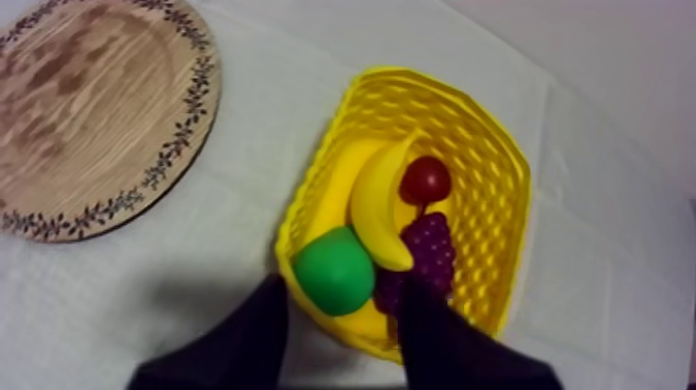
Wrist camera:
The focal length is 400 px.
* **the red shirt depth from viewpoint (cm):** Not in the image
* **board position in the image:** (92, 103)
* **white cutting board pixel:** Can't see any white cutting board
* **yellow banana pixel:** (375, 207)
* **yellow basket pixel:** (498, 145)
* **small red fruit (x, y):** (425, 182)
